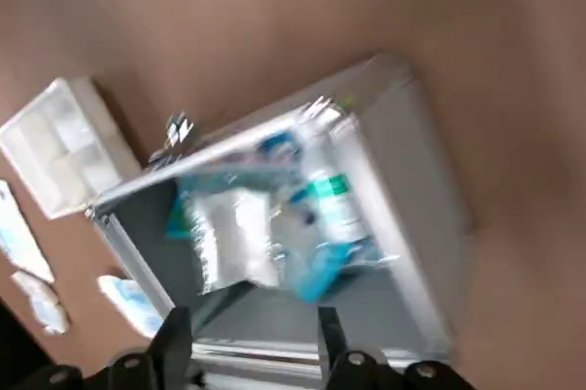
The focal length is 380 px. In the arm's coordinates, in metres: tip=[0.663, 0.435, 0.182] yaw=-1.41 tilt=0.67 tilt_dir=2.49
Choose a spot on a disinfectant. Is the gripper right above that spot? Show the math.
Disinfectant: at (338, 206)
Spot straight below the gripper: (382, 151)
Offset right in the image ~ -0.011 m
Offset up in the image ~ -0.020 m
Image right, in the arm's axes = (cos(yaw), sin(yaw)) = (cos(-1.41), sin(-1.41)) = (0.160, -0.987)
Image up, in the arm's axes = (-sin(yaw), cos(yaw)) = (0.987, 0.160)
Move = offset right * image right + offset up * image up = -0.011 * (0.160, -0.987) + (-0.020) * (0.987, 0.160) = (-0.022, 0.008) m
Goal = tip + move = (0.663, 0.435) + (-0.022, 0.008) = (0.641, 0.443) m
Length of the move = sqrt((-0.022)**2 + 0.008**2) = 0.023 m
Lined up (within 0.02 m)? 0.023 >= 0.02, so no
